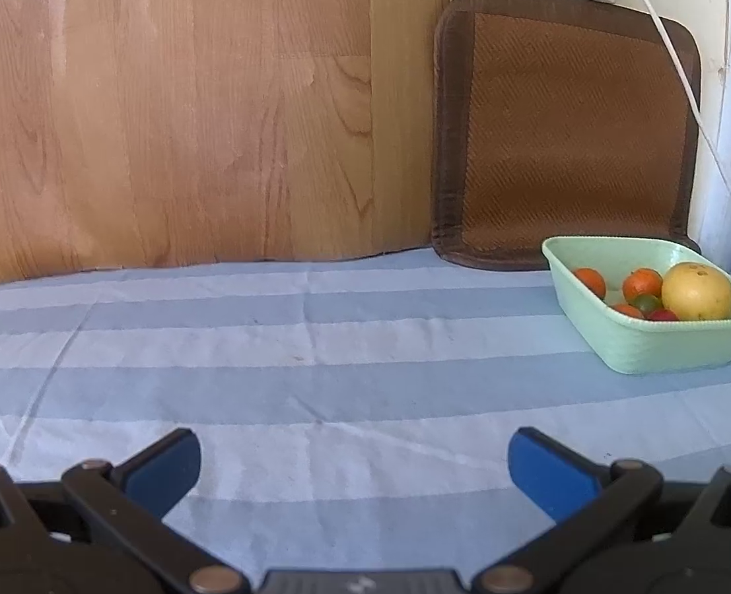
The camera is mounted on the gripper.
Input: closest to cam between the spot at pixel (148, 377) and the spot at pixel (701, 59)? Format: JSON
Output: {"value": "spot at pixel (148, 377)"}
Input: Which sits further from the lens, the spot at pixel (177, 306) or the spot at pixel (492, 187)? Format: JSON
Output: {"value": "spot at pixel (492, 187)"}
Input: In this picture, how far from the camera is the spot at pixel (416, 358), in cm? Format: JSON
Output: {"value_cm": 35.7}
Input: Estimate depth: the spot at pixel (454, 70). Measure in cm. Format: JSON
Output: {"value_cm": 47.9}
